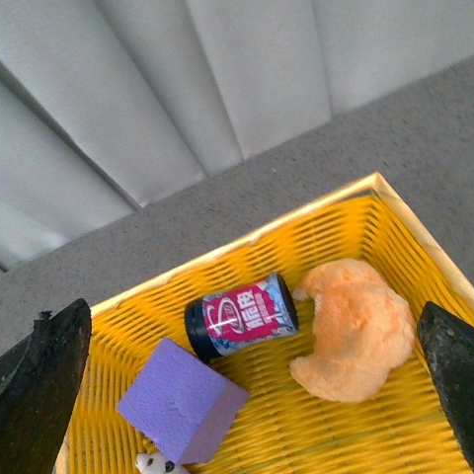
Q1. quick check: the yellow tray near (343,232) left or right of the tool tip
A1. right

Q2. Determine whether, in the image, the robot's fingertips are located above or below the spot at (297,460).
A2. above

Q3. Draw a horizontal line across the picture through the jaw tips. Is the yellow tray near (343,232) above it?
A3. yes

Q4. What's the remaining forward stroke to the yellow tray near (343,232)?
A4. about 0.188 m

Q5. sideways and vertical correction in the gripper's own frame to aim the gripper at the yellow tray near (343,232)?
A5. right 0.090 m, down 0.078 m

